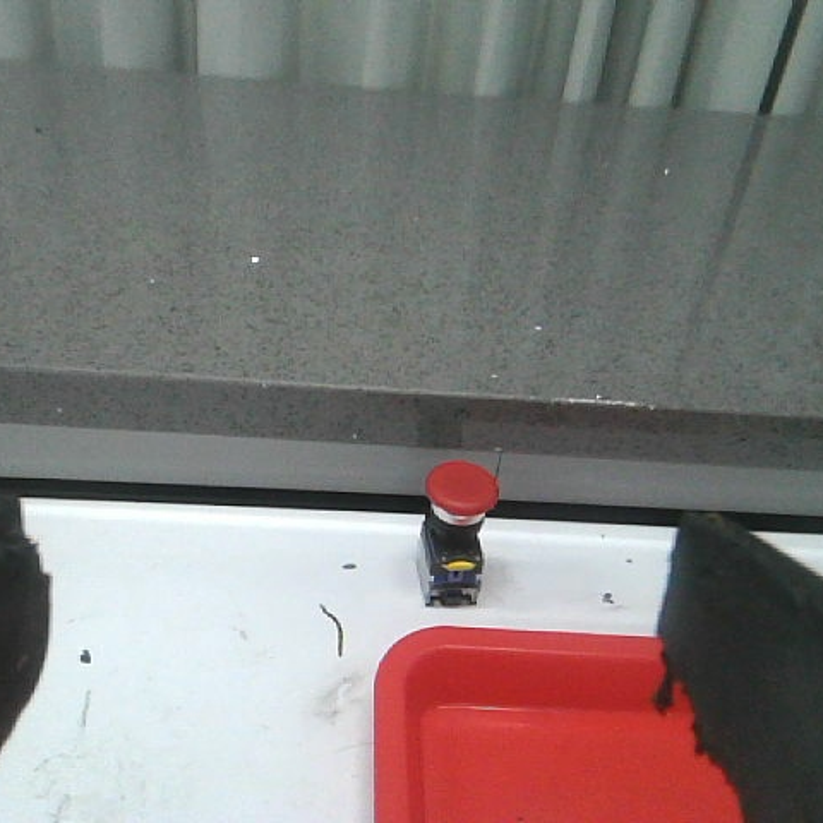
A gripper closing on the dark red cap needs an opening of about 3.7 centimetres.
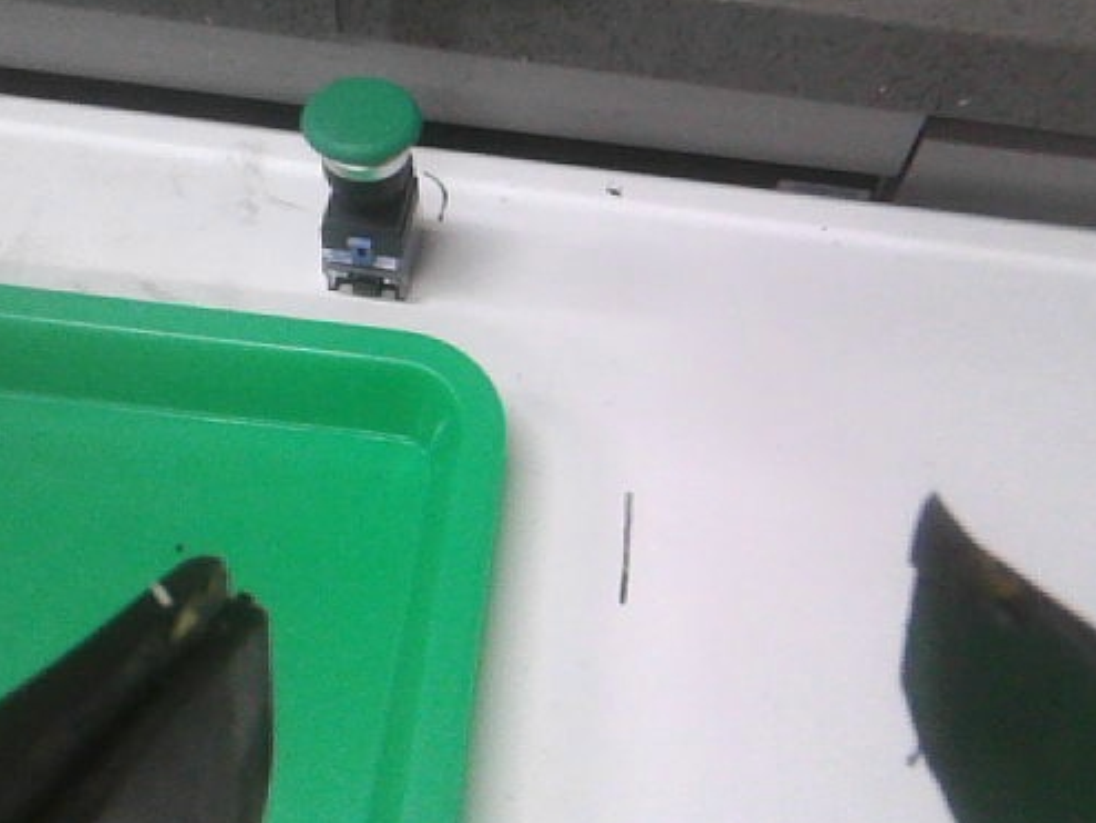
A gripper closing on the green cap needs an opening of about 3.8 centimetres.
